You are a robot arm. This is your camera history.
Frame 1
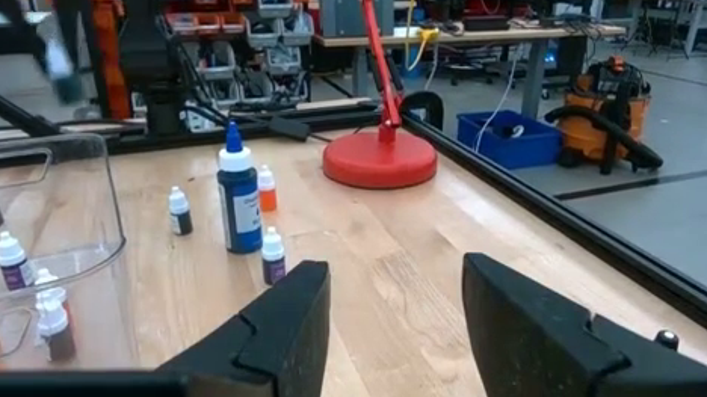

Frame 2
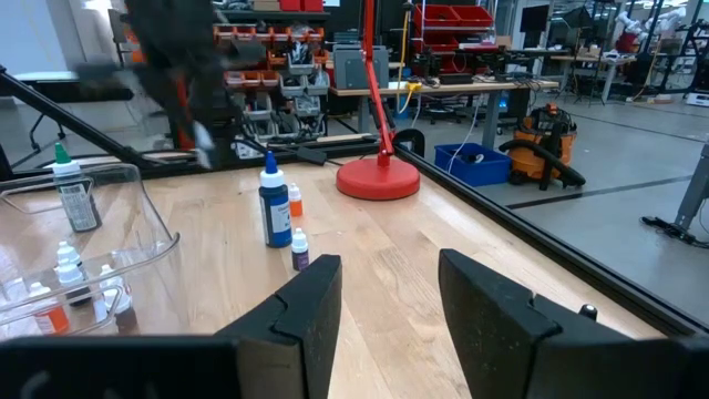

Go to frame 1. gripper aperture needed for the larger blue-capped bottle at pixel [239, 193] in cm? Roughly 3.3 cm.
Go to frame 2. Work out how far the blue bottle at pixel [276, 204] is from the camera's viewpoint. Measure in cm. Roughly 43.3 cm.
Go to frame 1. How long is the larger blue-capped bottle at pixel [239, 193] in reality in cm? Roughly 12.3 cm.
